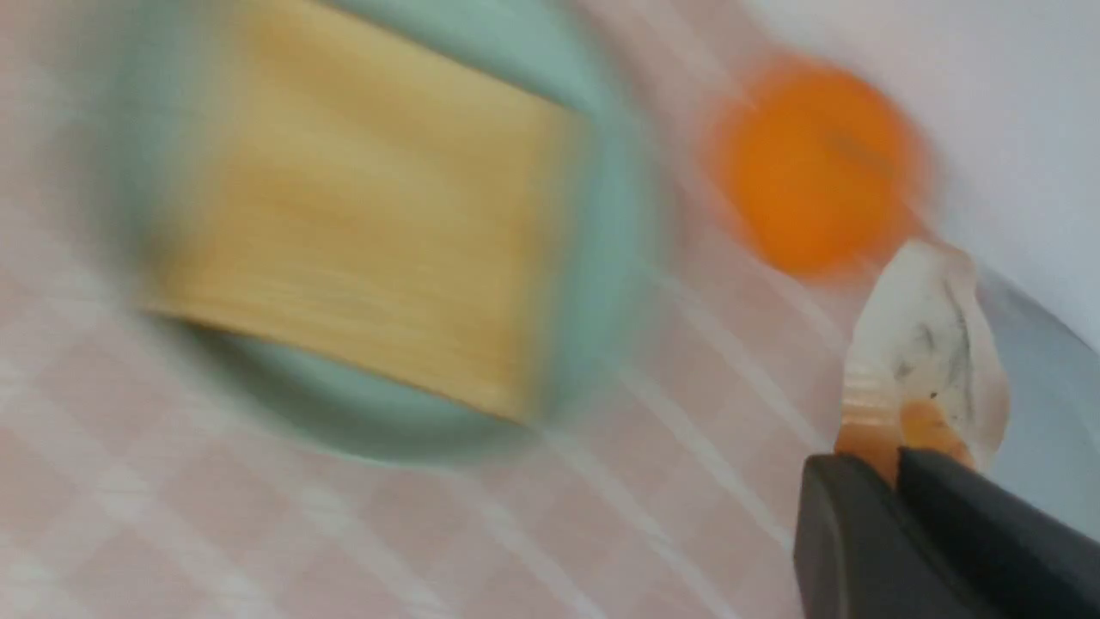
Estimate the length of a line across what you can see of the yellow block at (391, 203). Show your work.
True size: about 12.6 cm
Opposite edges: (211, 148), (559, 255)
Size in pixels = sqrt((559 - 211)^2 + (255 - 148)^2) = 364 px
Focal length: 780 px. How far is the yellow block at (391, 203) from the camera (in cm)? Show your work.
Depth = focal length * true size / size in pixels = 780 * 12.6 / 364 = 27.0 cm
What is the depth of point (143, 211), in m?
0.25
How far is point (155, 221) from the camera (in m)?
0.26
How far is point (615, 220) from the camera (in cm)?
31.3
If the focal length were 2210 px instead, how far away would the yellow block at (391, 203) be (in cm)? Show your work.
Depth = focal length * true size / size in pixels = 2210 * 12.6 / 364 = 76.5 cm
